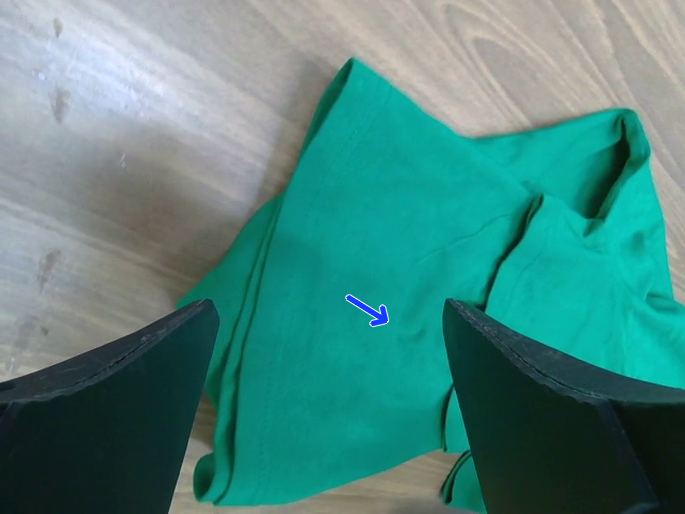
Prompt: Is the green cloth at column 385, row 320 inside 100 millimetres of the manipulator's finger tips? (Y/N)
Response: Y.

